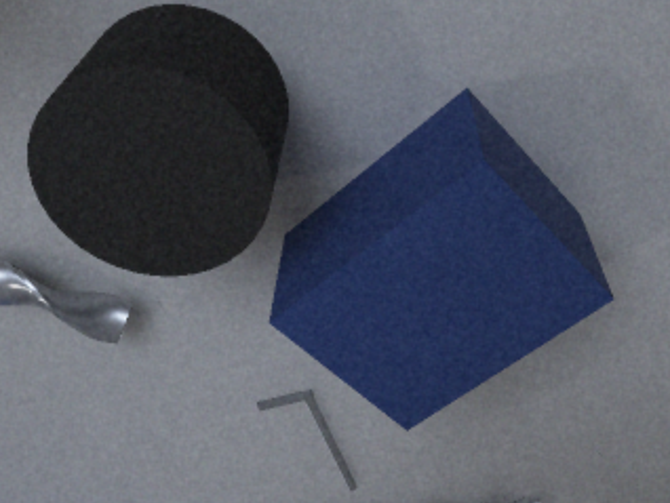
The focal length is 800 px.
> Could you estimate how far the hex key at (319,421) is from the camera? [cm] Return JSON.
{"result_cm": 24}
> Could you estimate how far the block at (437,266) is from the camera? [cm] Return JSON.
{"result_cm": 17}
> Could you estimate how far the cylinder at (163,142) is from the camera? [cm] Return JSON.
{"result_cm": 16}
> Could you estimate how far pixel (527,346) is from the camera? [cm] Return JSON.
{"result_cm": 18}
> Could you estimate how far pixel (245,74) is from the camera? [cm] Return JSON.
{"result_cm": 16}
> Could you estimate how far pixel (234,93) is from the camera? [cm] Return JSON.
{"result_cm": 15}
